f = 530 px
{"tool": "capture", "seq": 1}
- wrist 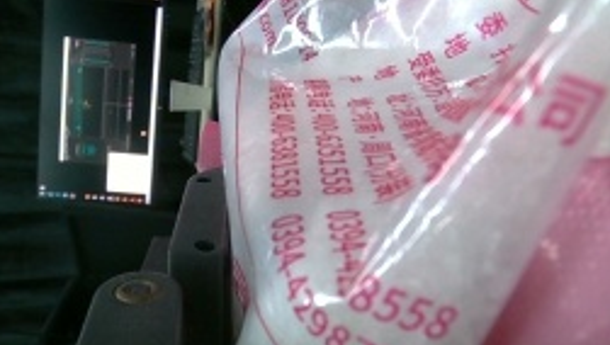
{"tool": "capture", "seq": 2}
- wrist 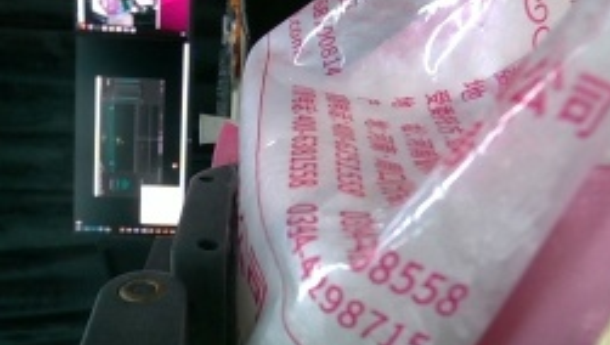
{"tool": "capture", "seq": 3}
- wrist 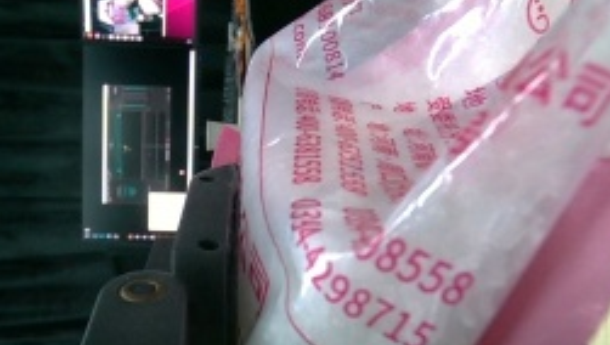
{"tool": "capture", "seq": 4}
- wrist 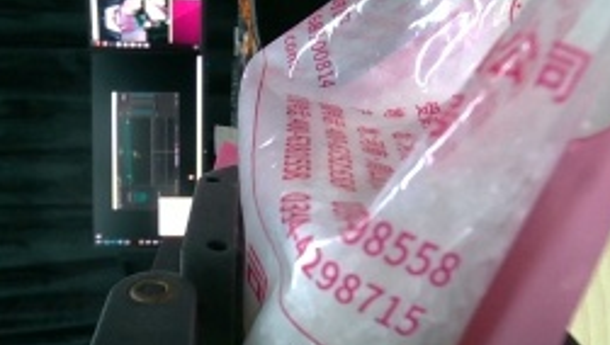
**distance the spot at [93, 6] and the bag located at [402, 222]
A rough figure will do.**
I'd say 2.2 meters.

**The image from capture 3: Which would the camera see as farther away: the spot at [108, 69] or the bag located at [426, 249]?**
the spot at [108, 69]

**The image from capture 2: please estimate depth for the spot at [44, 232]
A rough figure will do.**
Approximately 2.2 meters.

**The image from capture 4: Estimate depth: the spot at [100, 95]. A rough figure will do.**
The depth is 1.9 meters.

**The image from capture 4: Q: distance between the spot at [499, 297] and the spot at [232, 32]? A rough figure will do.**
They're about 2.0 meters apart.

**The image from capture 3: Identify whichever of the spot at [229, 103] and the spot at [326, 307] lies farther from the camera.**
The more distant is the spot at [229, 103].

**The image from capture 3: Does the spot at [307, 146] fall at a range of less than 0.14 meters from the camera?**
Yes

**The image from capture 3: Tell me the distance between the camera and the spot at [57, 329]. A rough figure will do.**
I'd estimate 2.3 meters.

